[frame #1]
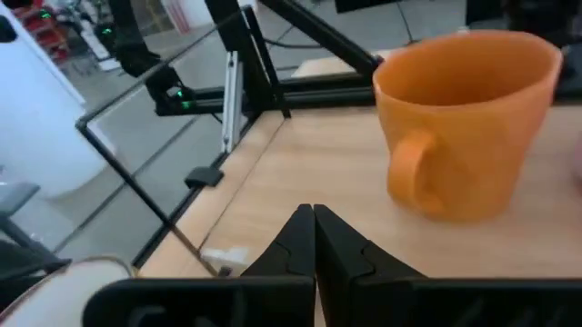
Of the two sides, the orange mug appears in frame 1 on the right.
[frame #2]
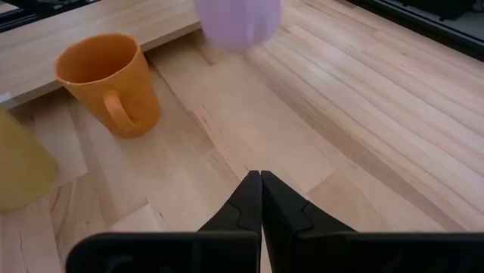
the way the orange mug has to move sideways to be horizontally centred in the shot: right.
